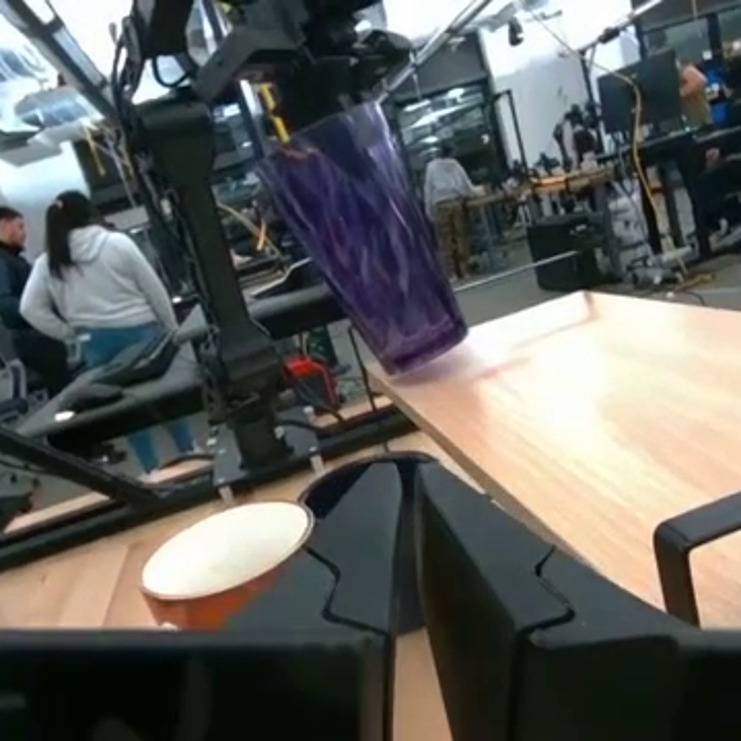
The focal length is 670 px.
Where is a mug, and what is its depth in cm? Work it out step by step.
Position in the image: (217, 565)
Edges: (155, 617), (287, 503)
Apparent size = sqrt((287 - 155)^2 + (617 - 503)^2) = 174 px
True size ≈ 9.1 cm
Depth = focal length * true size / apparent size = 670 * 9.1 / 174 = 35.0 cm
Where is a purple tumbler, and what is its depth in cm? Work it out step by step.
Position in the image: (348, 206)
Edges: (311, 125), (428, 359)
Apparent size = sqrt((428 - 311)^2 + (359 - 125)^2) = 262 px
True size ≈ 17.1 cm
Depth = focal length * true size / apparent size = 670 * 17.1 / 262 = 43.7 cm
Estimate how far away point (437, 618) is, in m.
0.093
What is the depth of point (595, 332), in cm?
43.6
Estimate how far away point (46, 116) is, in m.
4.286
